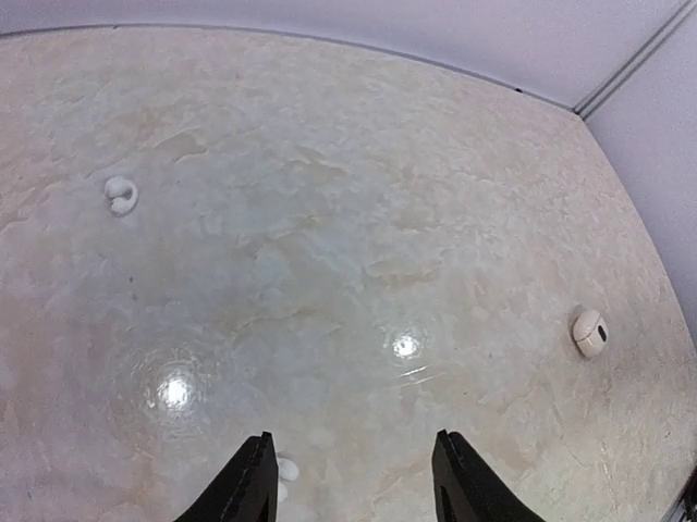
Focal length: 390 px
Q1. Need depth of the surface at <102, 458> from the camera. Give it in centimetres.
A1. 16.8 centimetres

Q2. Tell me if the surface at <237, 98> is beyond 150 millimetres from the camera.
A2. yes

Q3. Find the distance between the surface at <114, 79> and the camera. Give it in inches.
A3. 11.3 inches

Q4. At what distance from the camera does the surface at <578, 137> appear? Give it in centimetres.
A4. 62.9 centimetres

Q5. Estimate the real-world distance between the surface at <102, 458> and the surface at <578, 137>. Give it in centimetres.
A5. 82.5 centimetres

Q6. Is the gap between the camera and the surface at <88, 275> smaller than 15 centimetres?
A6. no

